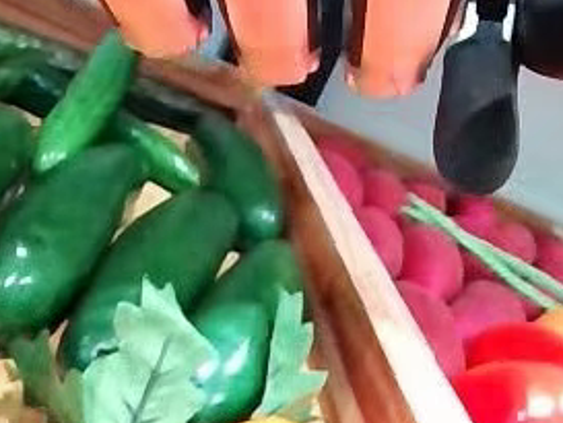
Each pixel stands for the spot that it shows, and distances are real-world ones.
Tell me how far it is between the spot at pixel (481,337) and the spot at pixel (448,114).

Approx. 20.4 cm

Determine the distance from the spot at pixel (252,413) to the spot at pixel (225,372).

Approx. 1.8 cm

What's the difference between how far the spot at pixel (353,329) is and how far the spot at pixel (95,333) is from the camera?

Approx. 6.2 cm

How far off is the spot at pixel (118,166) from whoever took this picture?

Approx. 30.9 cm

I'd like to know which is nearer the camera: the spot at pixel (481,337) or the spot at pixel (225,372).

The spot at pixel (225,372)

